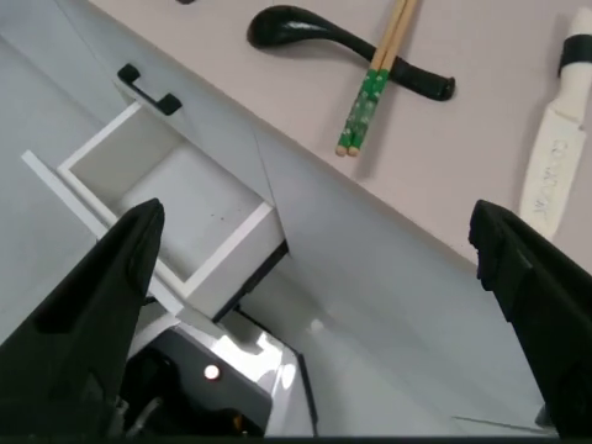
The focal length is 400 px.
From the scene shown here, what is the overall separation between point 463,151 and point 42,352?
0.235 m

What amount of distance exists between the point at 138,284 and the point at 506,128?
0.233 meters

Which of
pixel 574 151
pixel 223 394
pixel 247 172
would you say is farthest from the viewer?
pixel 223 394

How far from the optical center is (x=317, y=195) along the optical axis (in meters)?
0.368

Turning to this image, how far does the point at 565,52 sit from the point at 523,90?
0.111 feet

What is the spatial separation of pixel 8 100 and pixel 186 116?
4.051 feet

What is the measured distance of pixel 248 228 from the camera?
1.864 feet

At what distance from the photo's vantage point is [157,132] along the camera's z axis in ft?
2.405

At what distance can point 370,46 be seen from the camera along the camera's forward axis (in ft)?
0.885

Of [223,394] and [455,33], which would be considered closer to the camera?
[455,33]

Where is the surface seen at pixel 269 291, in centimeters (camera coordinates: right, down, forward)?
(-6.8, 17.4, 100.1)

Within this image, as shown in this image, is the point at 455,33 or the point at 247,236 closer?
the point at 455,33

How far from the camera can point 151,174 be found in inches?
29.87

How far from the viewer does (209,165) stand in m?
0.740

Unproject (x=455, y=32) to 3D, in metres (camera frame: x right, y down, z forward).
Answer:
(0.111, -0.132, 0.279)

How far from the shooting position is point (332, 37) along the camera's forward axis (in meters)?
0.274

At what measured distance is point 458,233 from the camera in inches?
8.85

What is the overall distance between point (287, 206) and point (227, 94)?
20.2cm

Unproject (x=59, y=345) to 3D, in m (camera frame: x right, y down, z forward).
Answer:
(-0.041, 0.021, 0.069)

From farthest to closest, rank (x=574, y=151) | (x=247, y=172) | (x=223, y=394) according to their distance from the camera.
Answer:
(x=223, y=394) > (x=247, y=172) > (x=574, y=151)

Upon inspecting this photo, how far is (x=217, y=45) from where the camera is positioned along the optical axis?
0.295 meters

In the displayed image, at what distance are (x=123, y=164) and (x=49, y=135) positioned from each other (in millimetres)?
734

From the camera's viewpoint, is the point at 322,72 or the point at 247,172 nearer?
the point at 322,72
